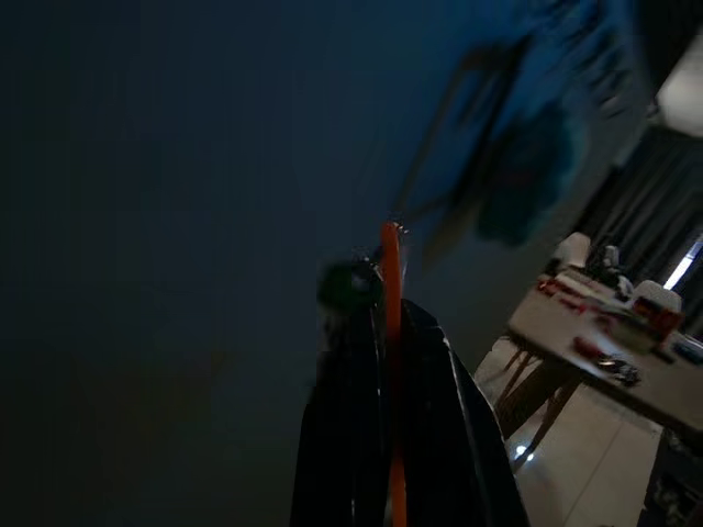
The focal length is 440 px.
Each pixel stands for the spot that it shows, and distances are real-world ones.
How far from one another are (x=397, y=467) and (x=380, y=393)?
0.055 feet

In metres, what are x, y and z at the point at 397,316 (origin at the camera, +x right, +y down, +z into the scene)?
(0.009, 0.011, 0.096)

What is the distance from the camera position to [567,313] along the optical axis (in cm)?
93.1

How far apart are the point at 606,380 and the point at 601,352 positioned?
99 mm

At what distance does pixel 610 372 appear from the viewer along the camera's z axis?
82.2 centimetres

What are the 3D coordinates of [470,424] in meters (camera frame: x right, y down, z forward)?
(0.018, 0.025, 0.069)

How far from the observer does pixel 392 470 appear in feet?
0.26

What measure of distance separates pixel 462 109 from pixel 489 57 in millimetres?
30

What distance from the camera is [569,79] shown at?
32.4cm

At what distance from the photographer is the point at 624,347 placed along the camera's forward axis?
91.5 centimetres

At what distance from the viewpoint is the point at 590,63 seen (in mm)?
334

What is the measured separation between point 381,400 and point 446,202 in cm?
24.5

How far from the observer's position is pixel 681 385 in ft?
2.92

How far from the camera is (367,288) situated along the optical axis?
0.389 ft

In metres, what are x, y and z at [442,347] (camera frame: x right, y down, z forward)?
(0.017, 0.015, 0.083)

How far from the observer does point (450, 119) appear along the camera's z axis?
25.2 cm
